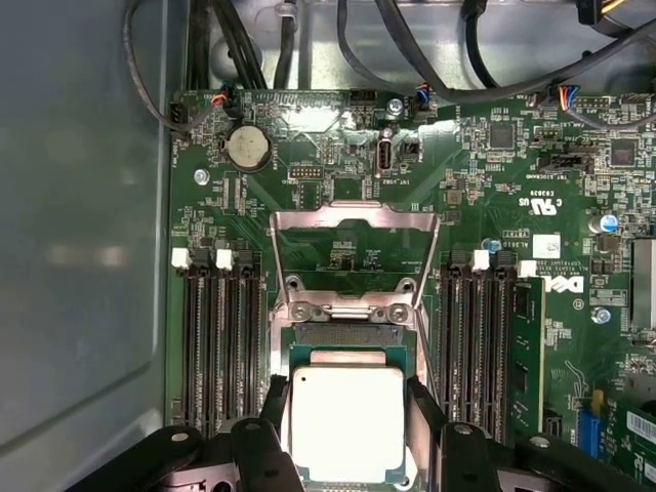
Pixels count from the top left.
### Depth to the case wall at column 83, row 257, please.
0.139 m

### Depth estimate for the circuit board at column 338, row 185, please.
0.199 m

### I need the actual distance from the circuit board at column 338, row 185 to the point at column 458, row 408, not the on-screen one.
0.122 m

